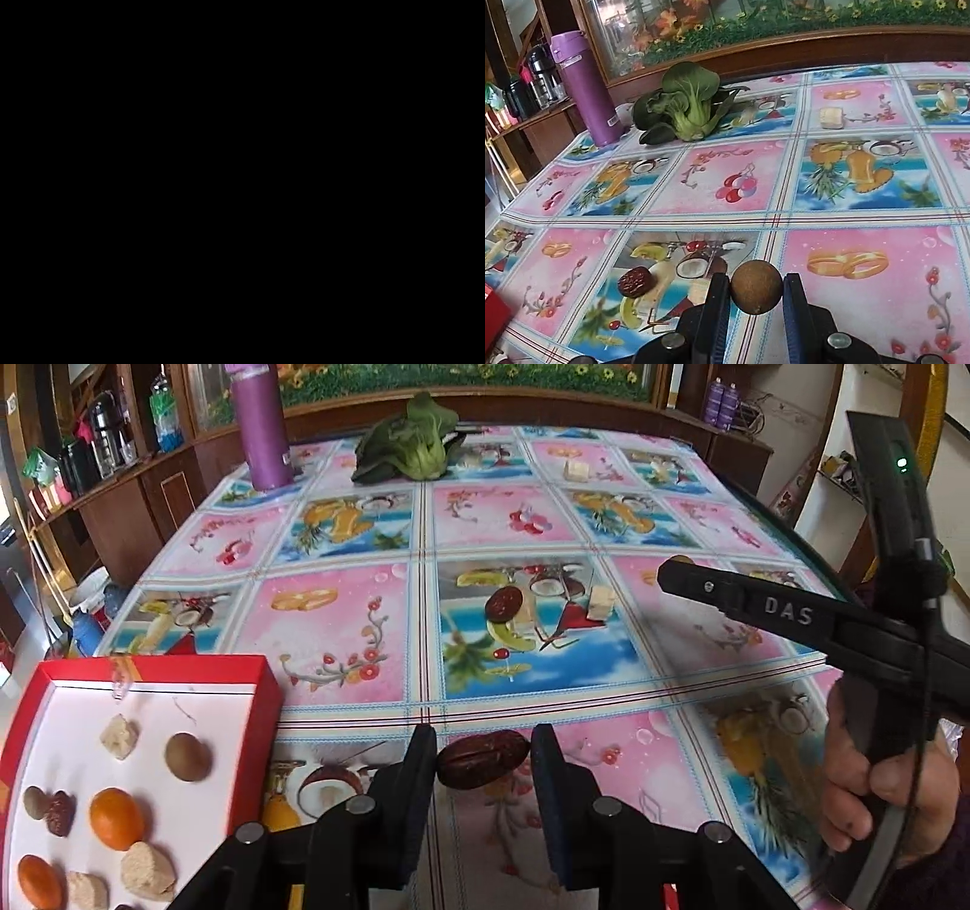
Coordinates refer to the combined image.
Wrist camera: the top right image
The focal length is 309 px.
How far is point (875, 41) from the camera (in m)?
1.004
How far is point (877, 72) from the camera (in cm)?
43.5
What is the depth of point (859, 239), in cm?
20.9
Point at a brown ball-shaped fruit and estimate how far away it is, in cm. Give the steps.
Position in the image: (756, 292)
Endpoints: (757, 259), (757, 315)
Span in the image = 315 − 259 = 56 px
Actual span ≈ 2.3 cm
Depth = focal length × actual span ÷ span in the image = 309 × 2.3 ÷ 56 = 12.7 cm
